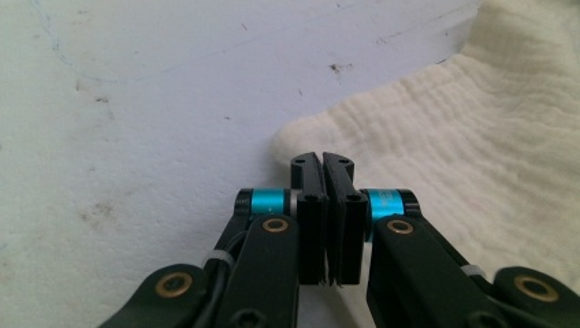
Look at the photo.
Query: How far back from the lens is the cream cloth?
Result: around 14.3 cm
